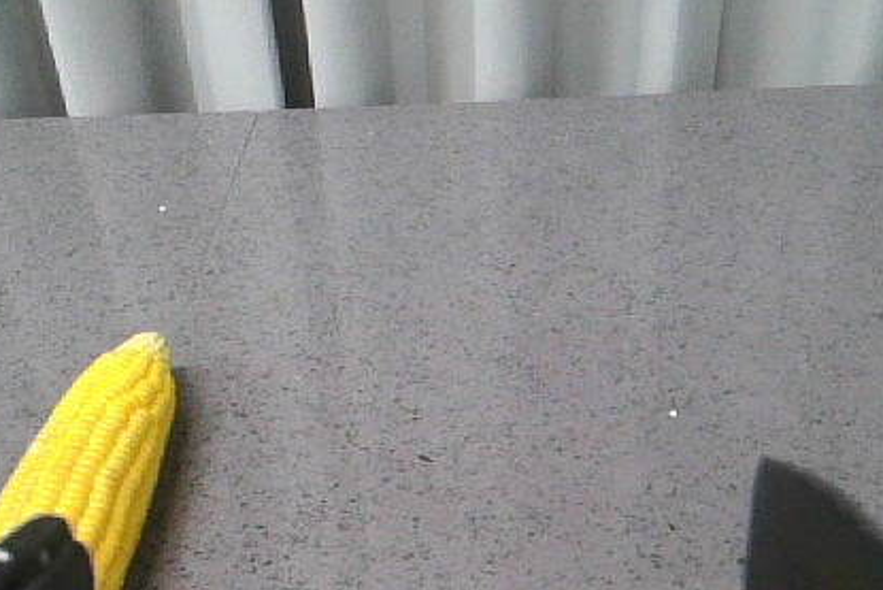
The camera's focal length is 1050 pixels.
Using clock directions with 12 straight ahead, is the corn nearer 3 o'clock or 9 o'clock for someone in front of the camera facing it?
3 o'clock
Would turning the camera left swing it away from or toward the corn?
toward
